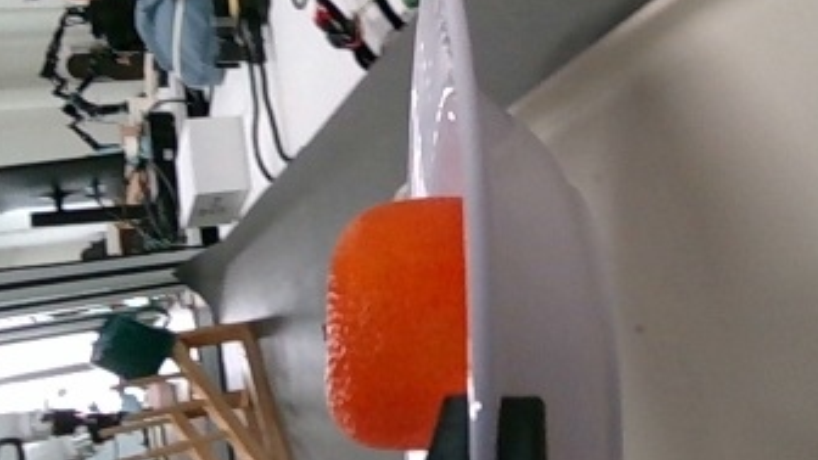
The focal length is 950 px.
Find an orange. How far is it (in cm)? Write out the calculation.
Pixel: (398, 261)
Edge pixels: (396, 203), (396, 449)
Size in pixels = 449 - 203 = 246 px
Actual size ~ 5.7 cm
Depth = focal length * actual size / size in pixels = 950 * 5.7 / 246 = 22.0 cm
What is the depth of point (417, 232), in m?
0.222
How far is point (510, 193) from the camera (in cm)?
17.5
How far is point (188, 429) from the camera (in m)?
1.075
